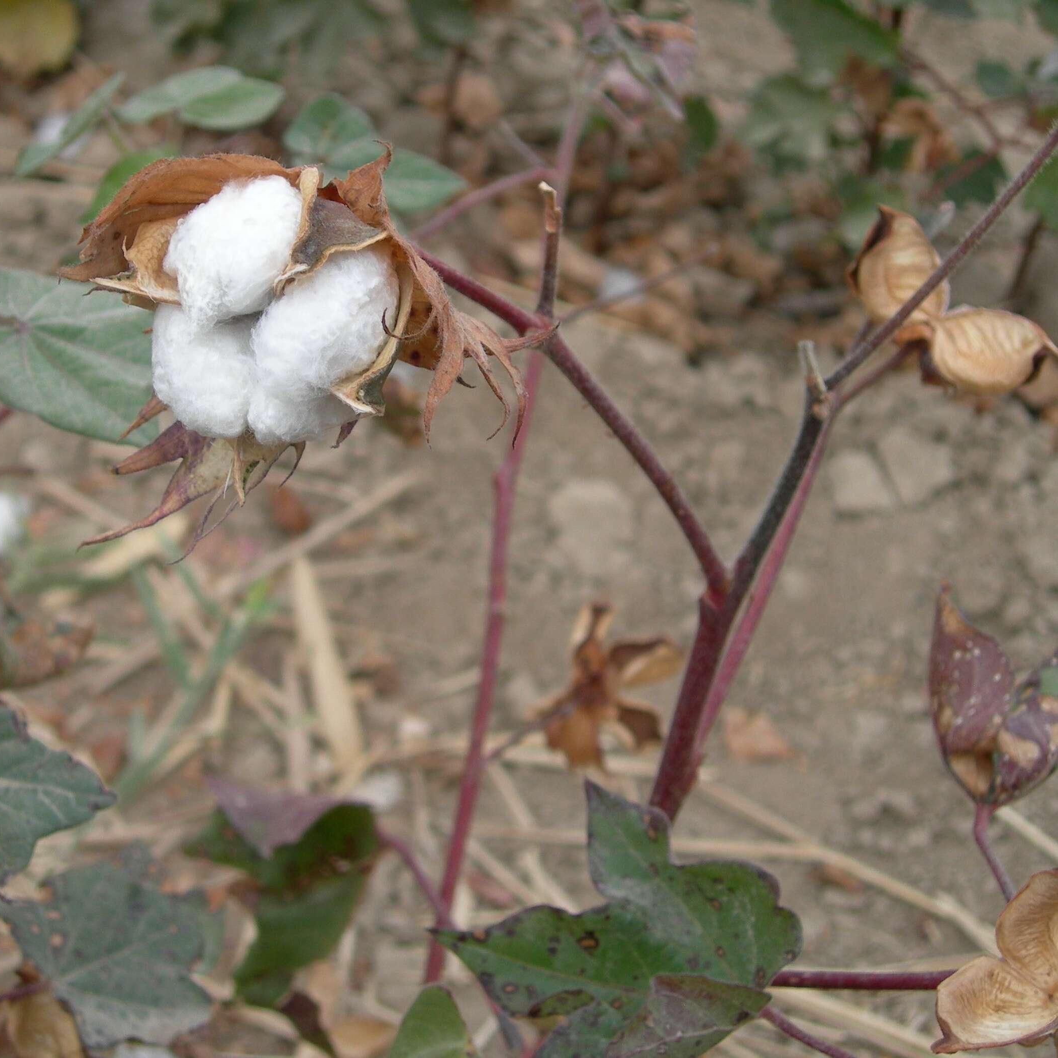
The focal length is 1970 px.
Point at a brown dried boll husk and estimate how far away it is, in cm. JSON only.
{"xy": [896, 268], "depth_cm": 47.2}
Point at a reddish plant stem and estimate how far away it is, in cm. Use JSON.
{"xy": [862, 979], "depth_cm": 41.8}
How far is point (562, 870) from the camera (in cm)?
66.9
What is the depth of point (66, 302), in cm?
48.4
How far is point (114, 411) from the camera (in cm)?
46.5
